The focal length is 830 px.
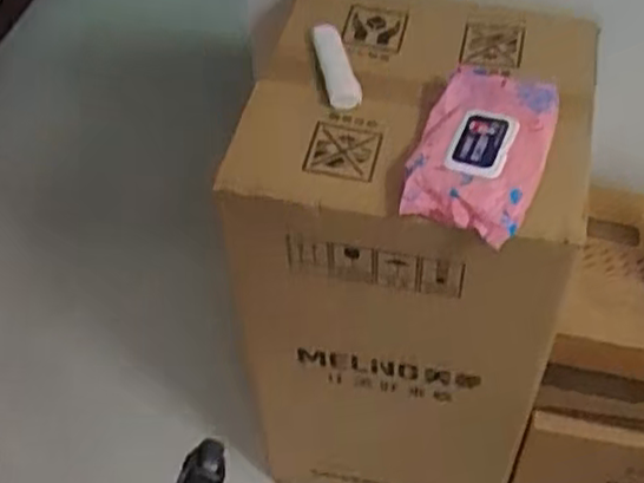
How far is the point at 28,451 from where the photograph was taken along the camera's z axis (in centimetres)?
161.6

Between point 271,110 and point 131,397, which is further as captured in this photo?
point 131,397

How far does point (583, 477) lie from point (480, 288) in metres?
0.585

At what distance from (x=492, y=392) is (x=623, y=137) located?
1.453ft

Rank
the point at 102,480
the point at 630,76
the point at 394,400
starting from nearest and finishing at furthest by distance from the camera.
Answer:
the point at 630,76 < the point at 394,400 < the point at 102,480

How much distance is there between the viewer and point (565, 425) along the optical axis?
1.239 m

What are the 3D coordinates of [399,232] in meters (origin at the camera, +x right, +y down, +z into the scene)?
(0.081, -0.010, 0.860)

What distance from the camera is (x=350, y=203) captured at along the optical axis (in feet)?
2.847

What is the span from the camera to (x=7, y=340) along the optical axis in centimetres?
168.9

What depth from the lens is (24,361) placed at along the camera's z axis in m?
1.675

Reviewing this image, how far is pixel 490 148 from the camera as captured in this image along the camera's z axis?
85.5cm

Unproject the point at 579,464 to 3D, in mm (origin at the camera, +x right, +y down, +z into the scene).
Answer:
(416, 360, 1307)

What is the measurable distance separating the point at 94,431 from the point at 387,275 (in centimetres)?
85.6

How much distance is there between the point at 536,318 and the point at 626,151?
0.423 meters

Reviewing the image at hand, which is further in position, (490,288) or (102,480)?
(102,480)

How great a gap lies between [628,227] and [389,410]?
1.566ft

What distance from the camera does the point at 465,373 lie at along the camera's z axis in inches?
41.93

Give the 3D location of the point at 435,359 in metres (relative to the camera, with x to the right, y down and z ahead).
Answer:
(0.148, 0.153, 1.069)

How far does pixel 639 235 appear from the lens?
119.6cm

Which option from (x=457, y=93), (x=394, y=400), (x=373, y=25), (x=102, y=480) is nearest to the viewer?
(x=457, y=93)

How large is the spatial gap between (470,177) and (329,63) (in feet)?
0.722

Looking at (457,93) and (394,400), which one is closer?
(457,93)

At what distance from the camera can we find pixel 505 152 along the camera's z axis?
33.82 inches
